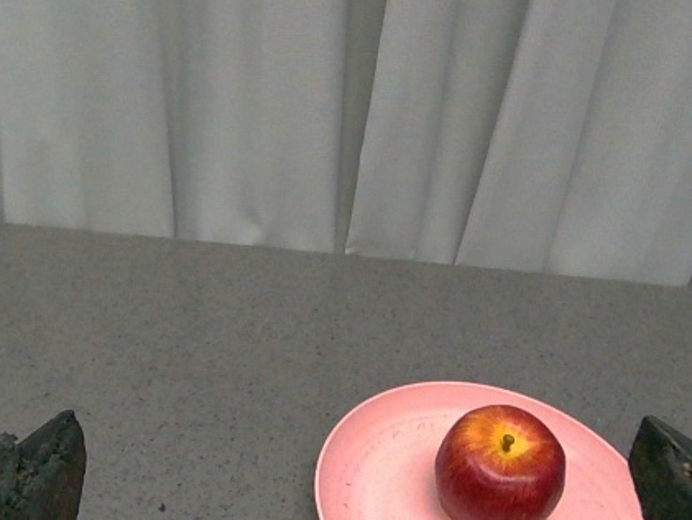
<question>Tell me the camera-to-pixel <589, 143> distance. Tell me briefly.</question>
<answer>699 mm from the camera.</answer>
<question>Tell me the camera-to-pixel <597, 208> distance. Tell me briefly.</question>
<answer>The depth is 729 mm.</answer>
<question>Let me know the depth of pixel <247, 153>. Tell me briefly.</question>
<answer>Somewhere near 710 mm.</answer>
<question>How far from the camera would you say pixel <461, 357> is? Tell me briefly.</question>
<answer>Roughly 607 mm from the viewpoint.</answer>
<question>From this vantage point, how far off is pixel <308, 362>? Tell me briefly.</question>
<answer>Close to 574 mm.</answer>
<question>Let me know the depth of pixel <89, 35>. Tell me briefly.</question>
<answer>Roughly 654 mm.</answer>
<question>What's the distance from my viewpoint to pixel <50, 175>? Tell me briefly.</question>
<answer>Looks like 728 mm.</answer>
